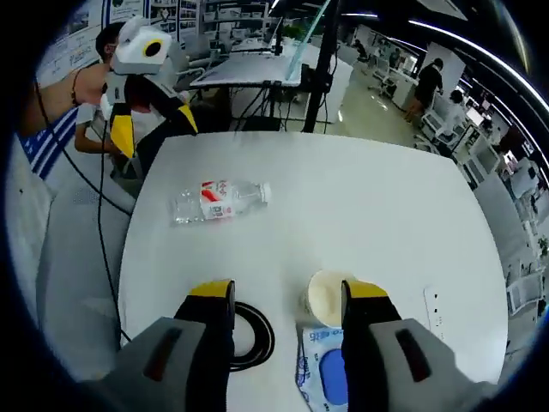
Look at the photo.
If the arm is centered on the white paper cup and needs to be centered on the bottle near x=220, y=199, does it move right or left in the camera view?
Left
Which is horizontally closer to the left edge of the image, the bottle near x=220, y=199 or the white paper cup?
The bottle
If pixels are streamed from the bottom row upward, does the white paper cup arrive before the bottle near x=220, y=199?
Yes
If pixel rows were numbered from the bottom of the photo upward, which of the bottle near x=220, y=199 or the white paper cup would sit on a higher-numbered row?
The bottle
